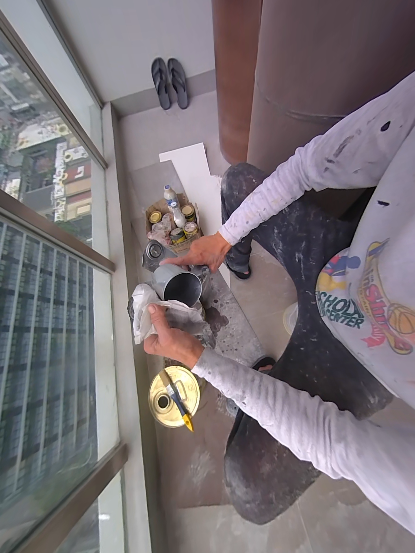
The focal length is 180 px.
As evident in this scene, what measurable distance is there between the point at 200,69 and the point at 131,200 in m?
1.12

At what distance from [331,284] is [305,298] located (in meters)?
0.10

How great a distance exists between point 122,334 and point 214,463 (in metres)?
0.58

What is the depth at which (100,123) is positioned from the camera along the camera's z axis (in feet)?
3.89

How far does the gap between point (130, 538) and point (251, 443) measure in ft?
1.99

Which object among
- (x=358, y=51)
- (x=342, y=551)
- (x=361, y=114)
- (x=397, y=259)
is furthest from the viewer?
(x=342, y=551)

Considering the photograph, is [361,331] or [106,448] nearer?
[361,331]

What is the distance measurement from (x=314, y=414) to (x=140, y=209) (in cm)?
117.0

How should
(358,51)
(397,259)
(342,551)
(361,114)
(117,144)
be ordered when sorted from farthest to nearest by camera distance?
(117,144), (342,551), (358,51), (361,114), (397,259)

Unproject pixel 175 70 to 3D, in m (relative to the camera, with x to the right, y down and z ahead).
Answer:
(-0.216, -1.378, 1.171)

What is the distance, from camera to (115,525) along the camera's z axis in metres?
0.53

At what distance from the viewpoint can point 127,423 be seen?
610 millimetres

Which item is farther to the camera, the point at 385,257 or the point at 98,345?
the point at 98,345

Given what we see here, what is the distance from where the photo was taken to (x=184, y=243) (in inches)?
32.68

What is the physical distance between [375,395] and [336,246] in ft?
1.03

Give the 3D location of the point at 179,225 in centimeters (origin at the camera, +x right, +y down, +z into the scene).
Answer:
(-14.2, -25.7, 89.0)

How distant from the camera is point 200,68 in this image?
1251mm

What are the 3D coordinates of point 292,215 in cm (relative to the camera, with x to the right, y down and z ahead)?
(20.7, -14.9, 42.5)

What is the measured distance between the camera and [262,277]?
2.797 ft

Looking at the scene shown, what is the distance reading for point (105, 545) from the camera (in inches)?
19.81

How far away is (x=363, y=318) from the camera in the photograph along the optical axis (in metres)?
0.28

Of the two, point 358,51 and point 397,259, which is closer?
point 397,259

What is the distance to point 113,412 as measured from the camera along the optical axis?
607mm
